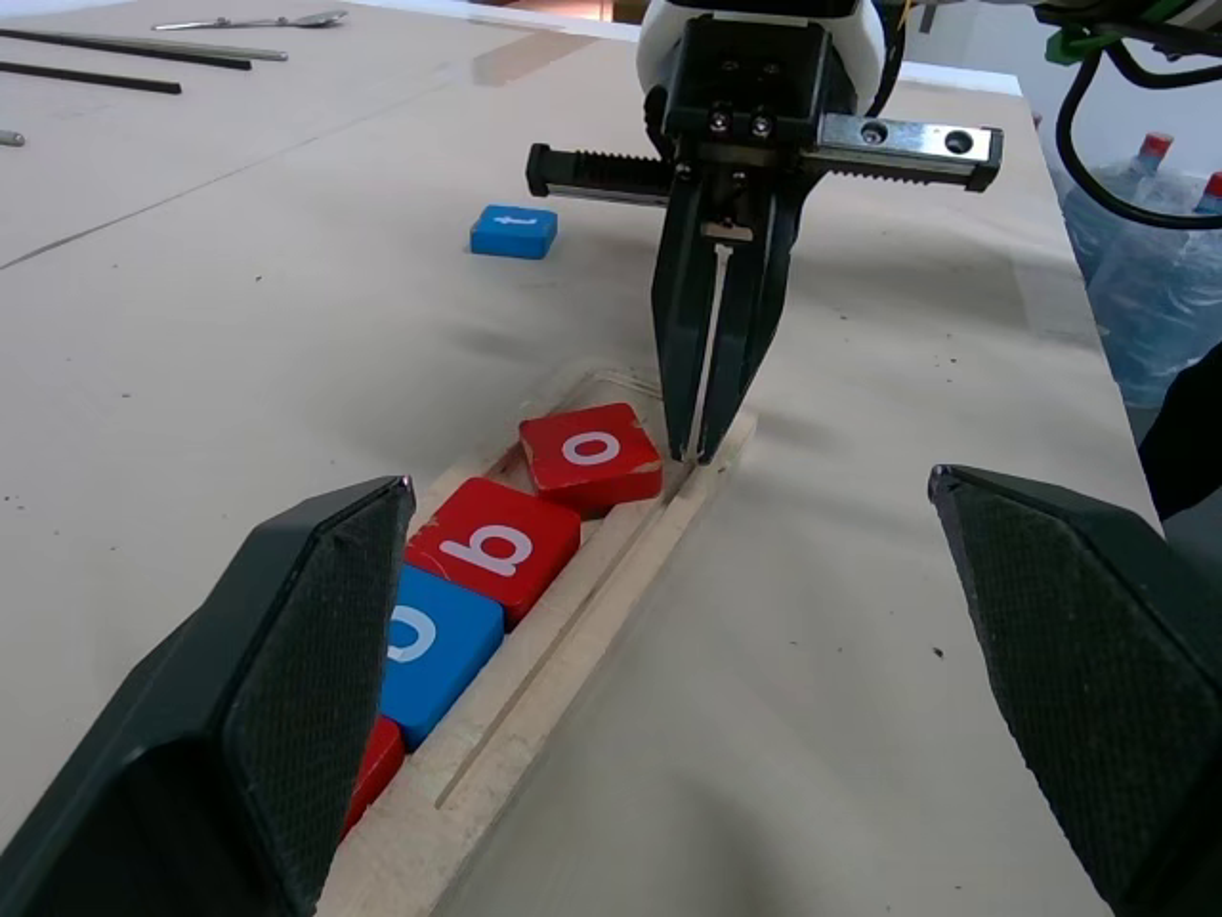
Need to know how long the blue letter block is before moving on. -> ~3.2 centimetres
